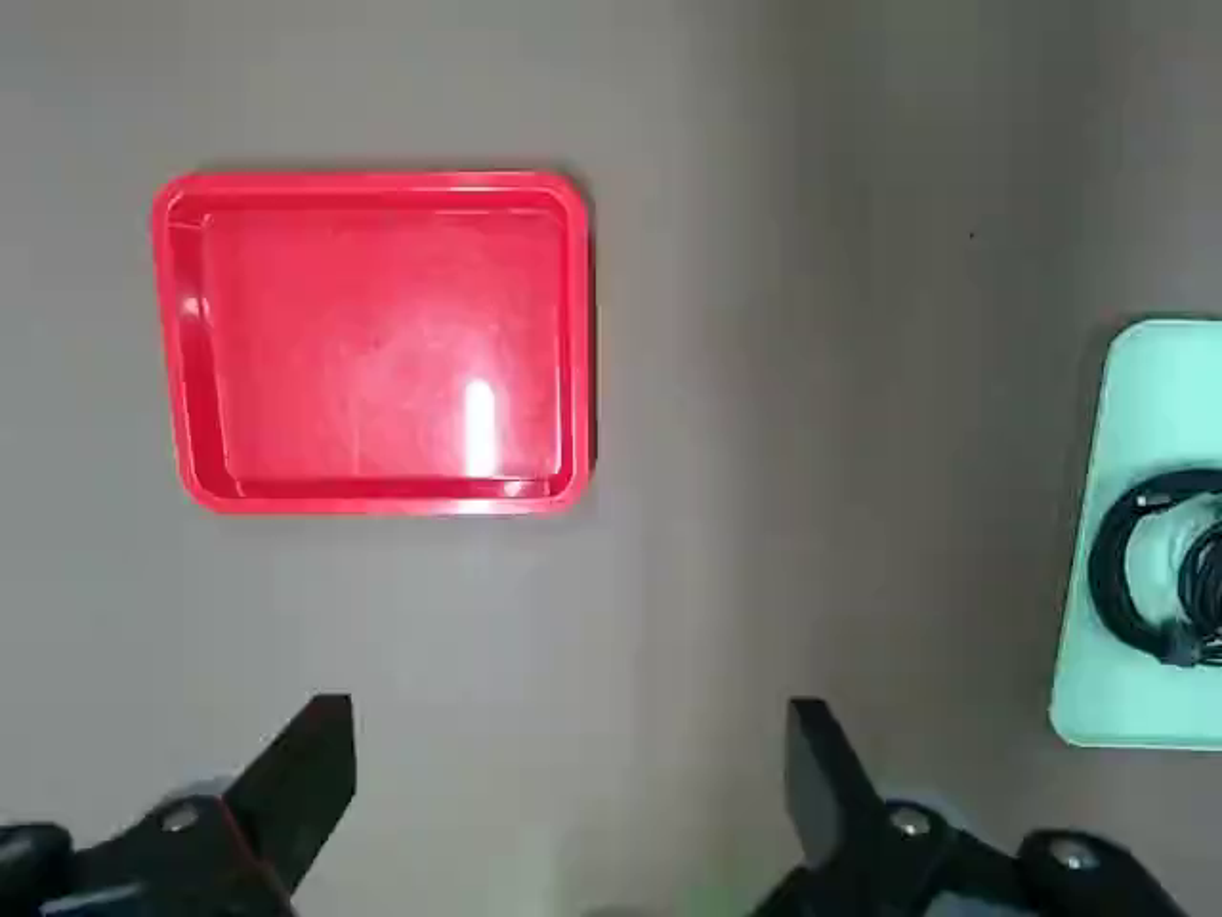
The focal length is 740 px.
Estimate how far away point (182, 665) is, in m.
0.664
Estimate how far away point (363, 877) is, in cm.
70.6
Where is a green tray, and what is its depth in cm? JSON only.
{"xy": [1117, 698], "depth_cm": 66.9}
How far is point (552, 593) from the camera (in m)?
0.651
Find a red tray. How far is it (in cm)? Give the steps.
Pixel: (379, 333)
Edges: (164, 345), (588, 341)
Apparent size = √((588 - 164)² + (345 - 341)²) = 424 px
True size ≈ 33.8 cm
Distance = focal length × true size / apparent size = 740 × 33.8 / 424 = 59.0 cm
